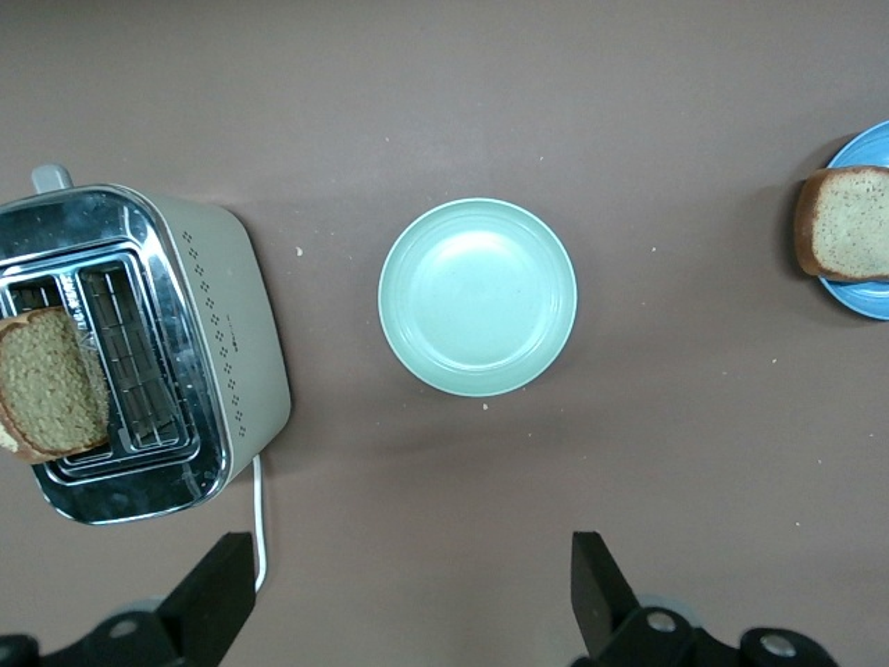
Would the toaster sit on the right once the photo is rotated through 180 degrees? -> yes
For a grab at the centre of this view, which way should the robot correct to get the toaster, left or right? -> left
